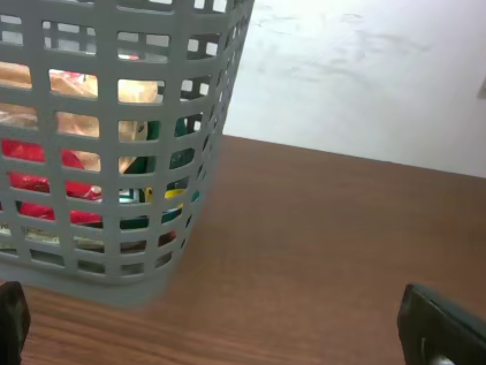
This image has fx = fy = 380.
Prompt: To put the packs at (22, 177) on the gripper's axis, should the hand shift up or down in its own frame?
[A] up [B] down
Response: B

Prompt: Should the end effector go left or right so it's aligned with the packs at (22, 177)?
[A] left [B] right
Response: A

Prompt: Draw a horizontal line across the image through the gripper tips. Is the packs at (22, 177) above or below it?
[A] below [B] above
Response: B

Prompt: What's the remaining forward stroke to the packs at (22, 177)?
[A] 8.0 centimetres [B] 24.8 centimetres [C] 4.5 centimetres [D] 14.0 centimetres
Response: D

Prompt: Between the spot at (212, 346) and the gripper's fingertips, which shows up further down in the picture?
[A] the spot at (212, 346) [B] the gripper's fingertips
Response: A

